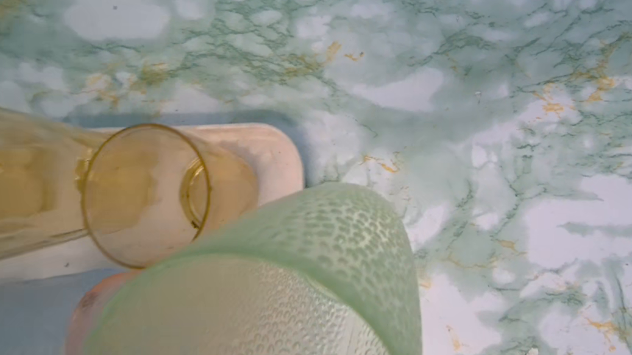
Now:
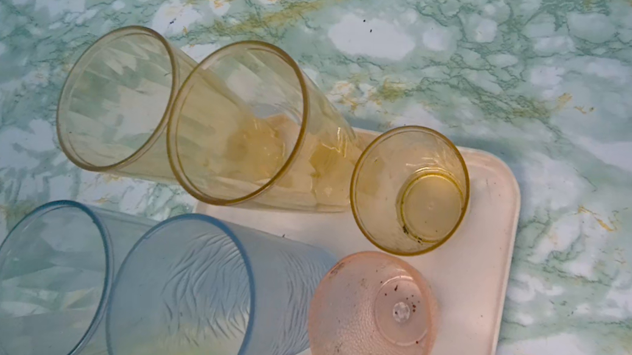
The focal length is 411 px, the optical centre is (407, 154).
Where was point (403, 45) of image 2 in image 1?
[156, 19]
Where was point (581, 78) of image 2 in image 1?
[346, 24]
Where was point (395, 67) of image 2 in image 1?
[152, 46]
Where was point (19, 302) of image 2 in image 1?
out of view
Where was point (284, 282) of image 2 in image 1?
[1, 346]
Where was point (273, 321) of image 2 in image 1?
out of view
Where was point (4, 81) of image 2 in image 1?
out of view
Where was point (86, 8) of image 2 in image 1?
out of view
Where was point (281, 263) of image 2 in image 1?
out of view
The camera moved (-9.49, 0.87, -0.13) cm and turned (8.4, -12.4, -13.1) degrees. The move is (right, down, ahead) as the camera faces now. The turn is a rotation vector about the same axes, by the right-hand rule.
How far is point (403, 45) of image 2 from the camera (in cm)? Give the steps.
Match in image 1: (156, 19)
Lens distortion: small, but non-square pixels can throw off triangulation
Depth ≈ 36.0 cm
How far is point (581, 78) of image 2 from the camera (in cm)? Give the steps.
Match in image 1: (346, 24)
Lens distortion: small, but non-square pixels can throw off triangulation
Depth ≈ 31.5 cm
